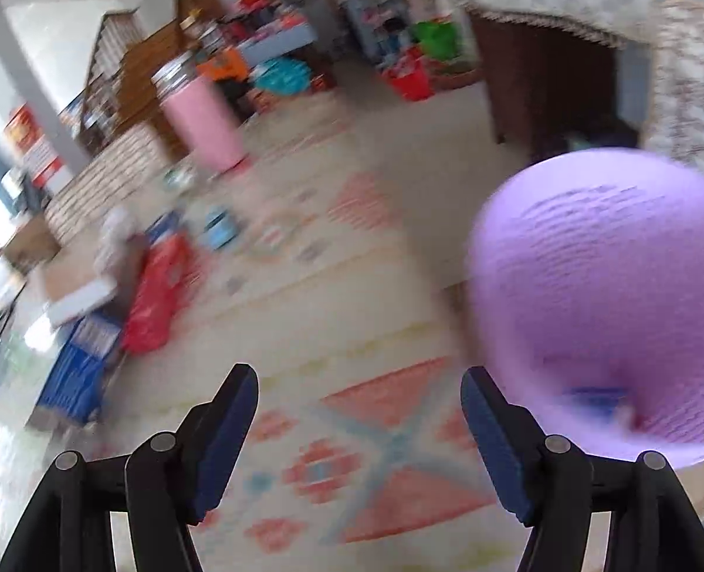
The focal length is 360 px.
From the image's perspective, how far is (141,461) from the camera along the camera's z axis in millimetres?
63

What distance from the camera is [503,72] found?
3.898 feet

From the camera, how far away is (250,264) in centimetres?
30.2

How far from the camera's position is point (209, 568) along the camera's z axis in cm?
13.8

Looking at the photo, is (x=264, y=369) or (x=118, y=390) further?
(x=118, y=390)

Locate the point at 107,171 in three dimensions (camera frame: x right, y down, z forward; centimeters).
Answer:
(-61.7, -28.1, 72.0)

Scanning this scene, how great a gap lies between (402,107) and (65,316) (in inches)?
101.69

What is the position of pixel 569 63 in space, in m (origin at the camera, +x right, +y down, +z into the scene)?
(0.847, -0.860, 1.010)

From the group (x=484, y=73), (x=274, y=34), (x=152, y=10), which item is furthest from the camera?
(x=152, y=10)

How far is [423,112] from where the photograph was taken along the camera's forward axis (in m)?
2.18

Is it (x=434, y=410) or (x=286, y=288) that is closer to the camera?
(x=434, y=410)

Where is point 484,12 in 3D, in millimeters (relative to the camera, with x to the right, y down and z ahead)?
(498, -1035, 1002)

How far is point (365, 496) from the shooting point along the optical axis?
14.6 centimetres

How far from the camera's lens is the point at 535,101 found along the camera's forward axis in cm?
114.0

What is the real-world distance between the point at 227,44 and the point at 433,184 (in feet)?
7.47

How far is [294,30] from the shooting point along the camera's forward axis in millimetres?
2310

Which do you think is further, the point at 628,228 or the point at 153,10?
the point at 153,10

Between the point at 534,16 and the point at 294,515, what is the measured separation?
1.26m

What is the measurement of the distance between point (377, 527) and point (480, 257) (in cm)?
14.1

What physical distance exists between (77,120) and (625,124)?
4.21 metres

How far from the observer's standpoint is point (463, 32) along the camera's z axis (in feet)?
7.28

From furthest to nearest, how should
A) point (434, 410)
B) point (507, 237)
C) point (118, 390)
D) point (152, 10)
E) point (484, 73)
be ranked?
point (152, 10)
point (484, 73)
point (118, 390)
point (507, 237)
point (434, 410)

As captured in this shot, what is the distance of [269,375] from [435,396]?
0.10 metres
